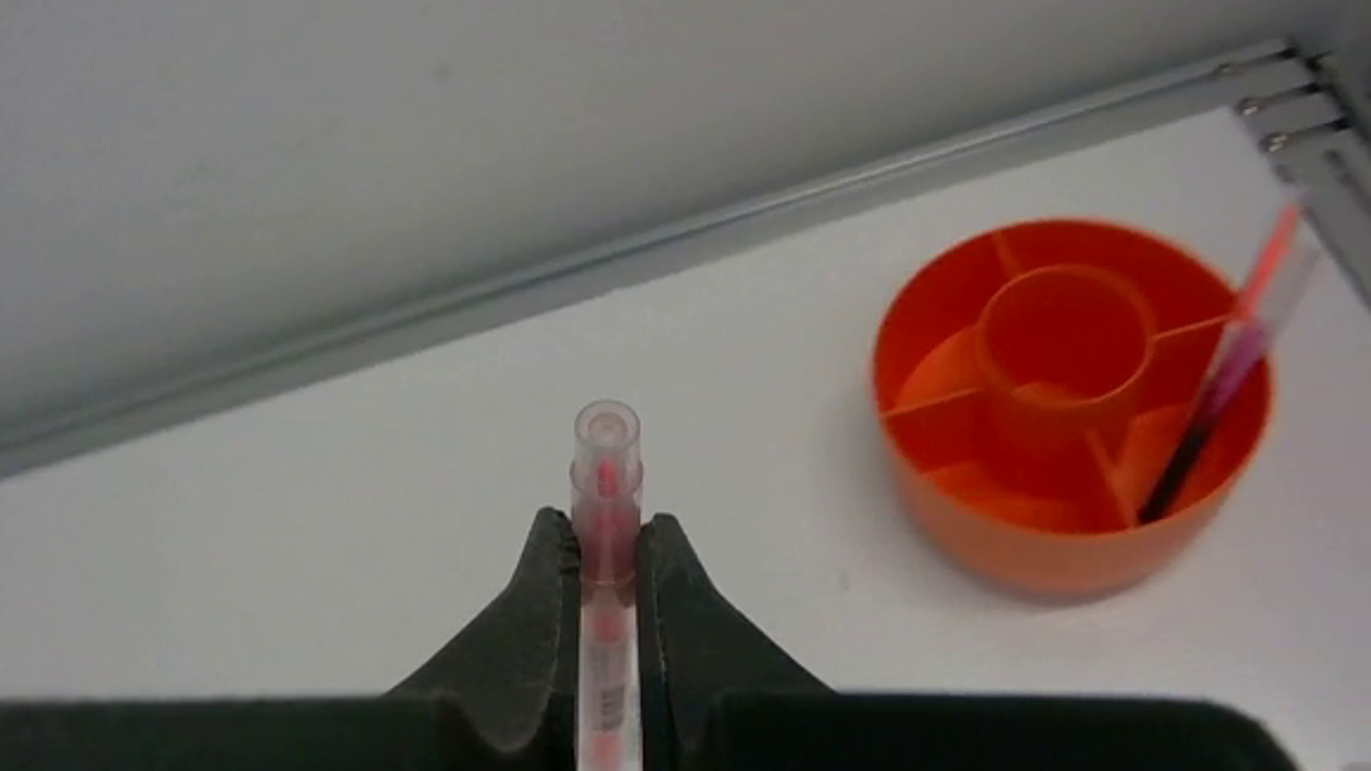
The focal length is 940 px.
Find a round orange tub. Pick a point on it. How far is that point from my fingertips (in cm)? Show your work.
Where the fingertips would meet: at (611, 535), depth ≈ 14.9 cm
Round orange tub: at (1042, 357), depth ≈ 40.4 cm
Forward = object depth - fingertip depth = 40.4 - 14.9 = 25.5 cm
Right of the fingertips ≈ 18.4 cm
Down from the fingertips ≈ -3.7 cm
Straight-line distance = √(forward² + right² + down²) = √(25.5² + 18.4² + (-3.7)²) = 31.7 cm
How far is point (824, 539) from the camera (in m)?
0.465
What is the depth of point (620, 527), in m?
0.117
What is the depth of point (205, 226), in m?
0.599
